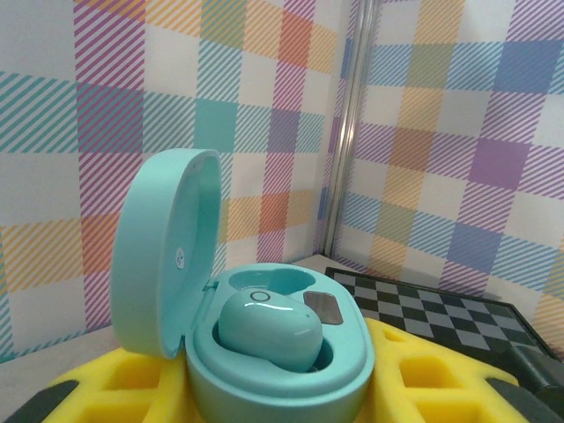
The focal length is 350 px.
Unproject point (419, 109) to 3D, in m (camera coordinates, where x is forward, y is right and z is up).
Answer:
(0.756, 0.312, 0.226)

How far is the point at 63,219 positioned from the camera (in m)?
0.454

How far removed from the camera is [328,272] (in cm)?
69.1

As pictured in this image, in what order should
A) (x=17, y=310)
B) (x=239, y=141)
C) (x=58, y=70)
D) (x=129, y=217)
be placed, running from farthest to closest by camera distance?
(x=239, y=141), (x=17, y=310), (x=58, y=70), (x=129, y=217)

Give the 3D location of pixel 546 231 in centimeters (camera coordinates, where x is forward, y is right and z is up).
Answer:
(62.7, 49.5, -3.4)

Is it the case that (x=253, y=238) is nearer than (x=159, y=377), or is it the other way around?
(x=159, y=377)

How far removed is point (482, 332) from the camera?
0.543 m

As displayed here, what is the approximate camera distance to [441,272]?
76.3 cm

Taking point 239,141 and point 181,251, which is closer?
point 181,251

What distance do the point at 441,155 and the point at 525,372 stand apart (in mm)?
617

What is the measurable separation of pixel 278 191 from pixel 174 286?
2.248 ft

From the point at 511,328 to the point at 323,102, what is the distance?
573 millimetres

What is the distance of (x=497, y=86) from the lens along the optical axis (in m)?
0.652

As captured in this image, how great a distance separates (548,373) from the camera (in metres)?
0.190

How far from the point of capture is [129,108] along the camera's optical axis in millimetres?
478

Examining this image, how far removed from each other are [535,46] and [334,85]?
1.245ft

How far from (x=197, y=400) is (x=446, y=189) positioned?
0.777 meters

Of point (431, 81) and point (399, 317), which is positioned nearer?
point (399, 317)

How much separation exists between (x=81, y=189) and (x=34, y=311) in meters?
0.173

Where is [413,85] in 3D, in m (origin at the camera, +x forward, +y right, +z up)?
(0.757, 0.301, 0.279)

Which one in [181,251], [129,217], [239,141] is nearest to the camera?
[129,217]

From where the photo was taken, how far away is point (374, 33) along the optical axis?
799 millimetres

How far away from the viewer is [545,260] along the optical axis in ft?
2.077
